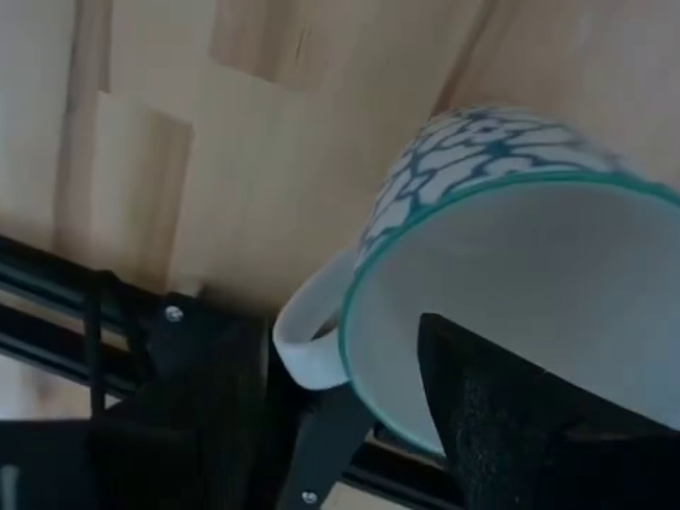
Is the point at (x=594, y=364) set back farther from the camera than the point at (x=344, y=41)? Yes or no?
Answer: No.
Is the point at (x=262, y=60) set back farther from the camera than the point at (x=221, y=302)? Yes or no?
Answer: No.
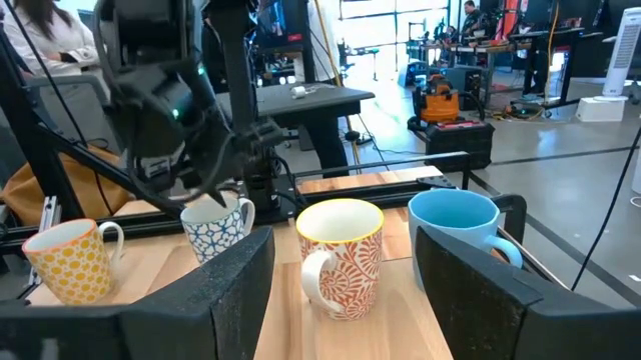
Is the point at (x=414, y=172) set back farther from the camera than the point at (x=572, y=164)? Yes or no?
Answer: No.
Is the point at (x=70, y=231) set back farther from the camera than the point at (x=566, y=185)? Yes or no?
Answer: No.
